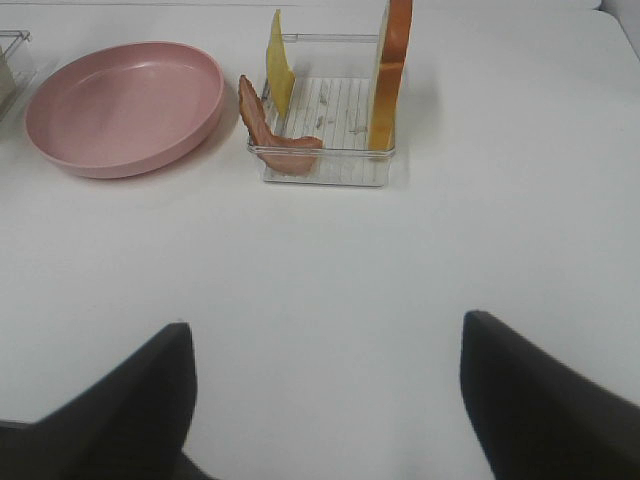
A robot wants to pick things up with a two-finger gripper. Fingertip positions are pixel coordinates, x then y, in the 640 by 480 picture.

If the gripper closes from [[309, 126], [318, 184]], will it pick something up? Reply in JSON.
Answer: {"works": true}

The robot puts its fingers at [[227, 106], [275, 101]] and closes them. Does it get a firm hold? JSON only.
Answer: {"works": true}

